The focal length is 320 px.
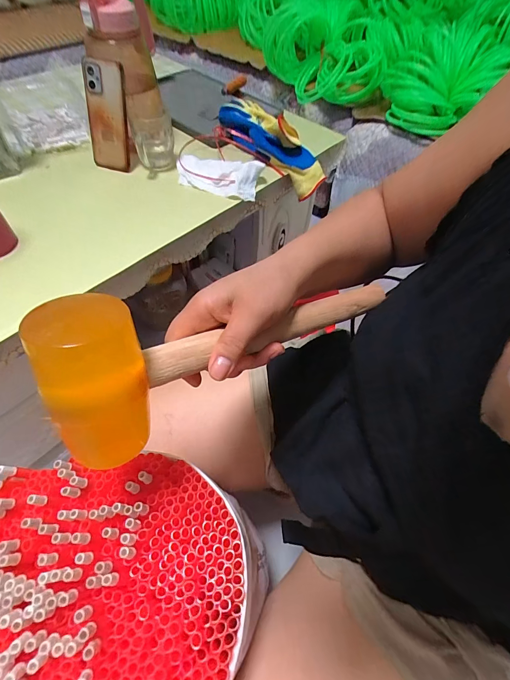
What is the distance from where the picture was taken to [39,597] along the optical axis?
0.233 m

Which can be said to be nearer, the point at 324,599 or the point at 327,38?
the point at 324,599

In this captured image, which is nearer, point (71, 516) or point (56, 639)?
point (56, 639)

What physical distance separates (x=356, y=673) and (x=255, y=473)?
0.210 m

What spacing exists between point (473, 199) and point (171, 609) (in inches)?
15.08

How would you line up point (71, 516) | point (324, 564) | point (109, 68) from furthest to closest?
point (109, 68) → point (324, 564) → point (71, 516)

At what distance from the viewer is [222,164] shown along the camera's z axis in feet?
2.103

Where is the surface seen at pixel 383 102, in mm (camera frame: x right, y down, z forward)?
(456, -843, 1145)

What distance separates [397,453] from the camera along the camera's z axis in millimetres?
277

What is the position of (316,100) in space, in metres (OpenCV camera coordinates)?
(0.214, -0.840, 1.131)

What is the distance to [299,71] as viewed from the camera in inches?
48.85

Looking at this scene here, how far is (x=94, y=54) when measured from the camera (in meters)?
0.608

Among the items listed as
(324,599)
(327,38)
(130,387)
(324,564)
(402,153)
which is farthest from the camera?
(327,38)

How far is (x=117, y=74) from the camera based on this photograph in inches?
21.43

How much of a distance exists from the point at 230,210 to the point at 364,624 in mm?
615

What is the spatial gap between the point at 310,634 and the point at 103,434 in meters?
0.272

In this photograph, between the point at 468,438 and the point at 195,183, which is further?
the point at 195,183

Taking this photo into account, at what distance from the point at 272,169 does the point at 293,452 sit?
0.567 m

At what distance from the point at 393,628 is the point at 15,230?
2.366 feet

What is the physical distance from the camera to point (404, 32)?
1138 millimetres

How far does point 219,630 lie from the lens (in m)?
0.240

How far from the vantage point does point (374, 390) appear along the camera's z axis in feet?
0.967

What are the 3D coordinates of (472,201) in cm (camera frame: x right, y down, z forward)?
(15.5, -9.8, 23.0)
